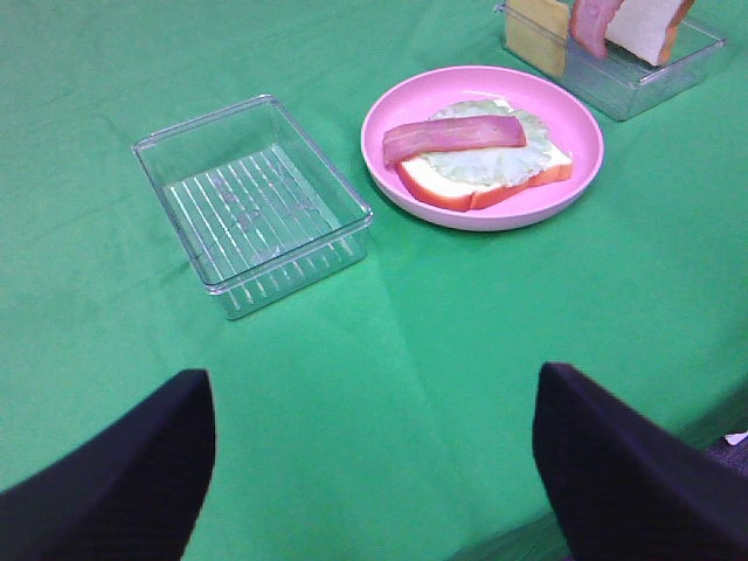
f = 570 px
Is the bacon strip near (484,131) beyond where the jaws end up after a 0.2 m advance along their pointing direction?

yep

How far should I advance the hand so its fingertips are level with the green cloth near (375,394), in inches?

8.9 in forward.

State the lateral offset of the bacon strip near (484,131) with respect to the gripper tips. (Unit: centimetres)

That's 10.6 cm right.

